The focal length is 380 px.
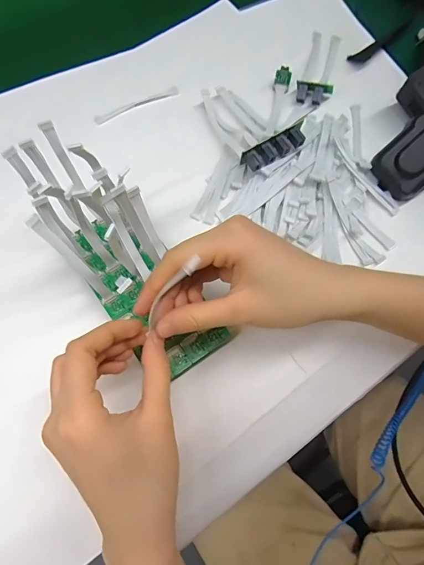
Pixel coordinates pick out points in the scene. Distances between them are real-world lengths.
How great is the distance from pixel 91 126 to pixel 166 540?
360 millimetres

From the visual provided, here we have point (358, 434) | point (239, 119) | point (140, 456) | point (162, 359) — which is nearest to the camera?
point (140, 456)

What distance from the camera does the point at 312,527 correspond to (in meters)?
0.433

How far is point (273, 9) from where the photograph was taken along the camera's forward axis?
443 millimetres

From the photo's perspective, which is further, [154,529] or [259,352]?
[259,352]

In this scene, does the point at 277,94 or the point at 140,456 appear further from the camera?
the point at 277,94

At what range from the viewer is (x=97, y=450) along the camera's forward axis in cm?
19.9

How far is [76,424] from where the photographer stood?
19.8cm

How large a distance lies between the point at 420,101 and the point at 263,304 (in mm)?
273

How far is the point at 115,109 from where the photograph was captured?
0.392 m

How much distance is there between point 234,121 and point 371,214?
16.2 centimetres

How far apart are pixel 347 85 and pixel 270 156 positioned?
0.480 ft

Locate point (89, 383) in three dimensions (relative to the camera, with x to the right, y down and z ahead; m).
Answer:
(-0.068, 0.056, 0.212)

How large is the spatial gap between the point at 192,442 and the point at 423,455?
0.313 m

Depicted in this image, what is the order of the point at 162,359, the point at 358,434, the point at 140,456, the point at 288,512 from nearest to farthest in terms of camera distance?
the point at 140,456 < the point at 162,359 < the point at 288,512 < the point at 358,434

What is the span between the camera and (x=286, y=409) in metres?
0.306

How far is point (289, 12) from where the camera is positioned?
444 millimetres

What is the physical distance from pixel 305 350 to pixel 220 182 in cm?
17.2

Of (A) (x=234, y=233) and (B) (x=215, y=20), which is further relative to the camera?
(B) (x=215, y=20)

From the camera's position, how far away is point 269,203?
34.8 centimetres

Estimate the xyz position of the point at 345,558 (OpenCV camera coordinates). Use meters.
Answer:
(0.141, 0.293, 0.408)

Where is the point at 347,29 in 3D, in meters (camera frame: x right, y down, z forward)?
(0.155, -0.289, 0.439)

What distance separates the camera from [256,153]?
34.3 centimetres
